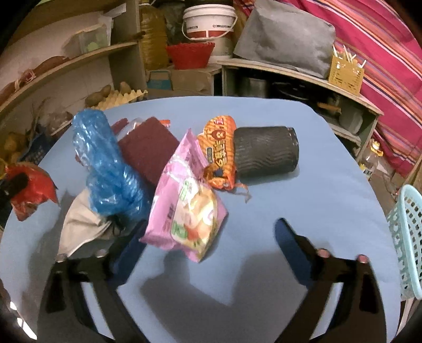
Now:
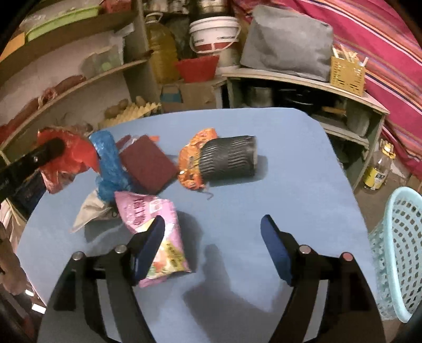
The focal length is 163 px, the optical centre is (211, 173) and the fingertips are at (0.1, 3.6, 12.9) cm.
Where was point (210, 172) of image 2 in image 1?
[251, 168]
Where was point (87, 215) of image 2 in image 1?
[76, 233]
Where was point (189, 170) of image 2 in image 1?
[211, 164]
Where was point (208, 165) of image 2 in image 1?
[248, 160]
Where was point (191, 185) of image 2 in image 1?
[221, 184]
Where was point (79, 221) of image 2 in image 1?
[65, 242]
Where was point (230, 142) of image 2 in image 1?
[269, 132]
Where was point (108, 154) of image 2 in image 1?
[104, 140]
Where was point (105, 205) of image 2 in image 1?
[102, 220]
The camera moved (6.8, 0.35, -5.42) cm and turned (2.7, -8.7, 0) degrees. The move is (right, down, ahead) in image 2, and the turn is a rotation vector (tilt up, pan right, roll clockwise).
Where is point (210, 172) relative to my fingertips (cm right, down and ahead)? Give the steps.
Same point in image 1: (251, 168)
Lens distortion: small
Corrected for the turn = (251, 168) rotated by (-2.7, 8.7, 0) degrees = (278, 176)
Parallax in x = 278 - 210 = 68 px
Pixels from centre = 278 - 211 = 67 px
Depth = (focal length * move right - pixels from centre * move ahead) / parallax = (163 * 6.8 - 67 * (-5.42)) / 68 = (1108.4 - (-363.14)) / 68 = 1471.54 / 68 = 21.6 cm
Right of the camera = (x - centre x) * depth / focal length = (210 - 211) * 21.6 / 163 = -0.1 cm
Down from the camera = (y - centre y) * depth / focal length = (172 - 173) * 21.6 / 163 = -0.1 cm
Offset = (right, down, depth) - fingertips = (-0.1, -0.1, 21.6) - (0.1, 3.6, 12.9) = (-0.2, -3.7, 8.7) cm
Between the fingers? no
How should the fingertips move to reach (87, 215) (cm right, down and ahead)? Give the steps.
Same point in image 1: (76, 233)
Lens distortion: too large to triangulate
Depth: about 17.7 cm
Right of the camera: about -17.8 cm
Down from the camera: about 6.0 cm
Offset = (right, down, depth) - fingertips = (-17.8, 6.0, 17.7) - (0.1, 3.6, 12.9) = (-17.9, 2.4, 4.8) cm
Between the fingers? no
